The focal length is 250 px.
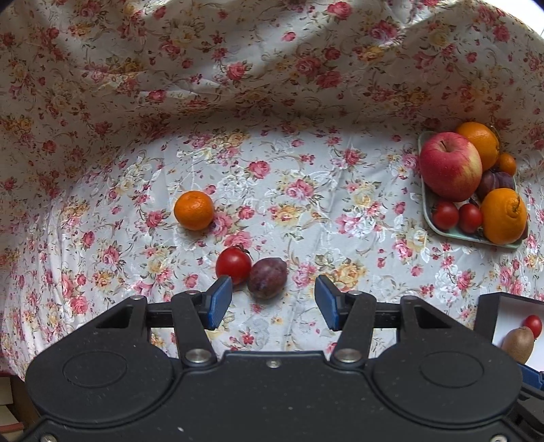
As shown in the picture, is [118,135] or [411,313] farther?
[118,135]

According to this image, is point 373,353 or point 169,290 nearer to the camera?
point 373,353

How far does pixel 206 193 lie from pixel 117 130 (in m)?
0.201

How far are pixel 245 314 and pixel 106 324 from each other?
183mm

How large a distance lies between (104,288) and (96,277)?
0.021 metres

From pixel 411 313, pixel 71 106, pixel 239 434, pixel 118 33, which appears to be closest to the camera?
pixel 239 434

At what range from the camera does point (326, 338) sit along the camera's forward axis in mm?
229

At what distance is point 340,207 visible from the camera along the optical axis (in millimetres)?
273

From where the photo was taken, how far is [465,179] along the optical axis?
206mm

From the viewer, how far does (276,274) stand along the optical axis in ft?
0.748

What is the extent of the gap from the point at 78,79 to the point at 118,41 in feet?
0.246

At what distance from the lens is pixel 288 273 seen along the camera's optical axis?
10.01 inches

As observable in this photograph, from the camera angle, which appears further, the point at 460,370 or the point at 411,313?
the point at 411,313

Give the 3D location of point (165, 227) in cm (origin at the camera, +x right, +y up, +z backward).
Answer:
(-12.8, -0.8, -27.9)

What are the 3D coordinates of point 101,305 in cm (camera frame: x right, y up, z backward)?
(-21.5, -10.4, -24.8)

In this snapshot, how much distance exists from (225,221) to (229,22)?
23.4cm

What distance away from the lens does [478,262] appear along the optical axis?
23.9cm

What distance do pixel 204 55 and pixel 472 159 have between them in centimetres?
32.6

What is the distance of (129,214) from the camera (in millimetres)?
285

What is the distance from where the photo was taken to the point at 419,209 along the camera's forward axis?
26.8 cm

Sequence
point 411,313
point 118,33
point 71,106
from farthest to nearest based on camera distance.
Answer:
1. point 71,106
2. point 118,33
3. point 411,313

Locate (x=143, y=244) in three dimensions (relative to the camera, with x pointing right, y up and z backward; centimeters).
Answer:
(-15.6, -2.8, -27.4)

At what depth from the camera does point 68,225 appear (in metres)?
0.279
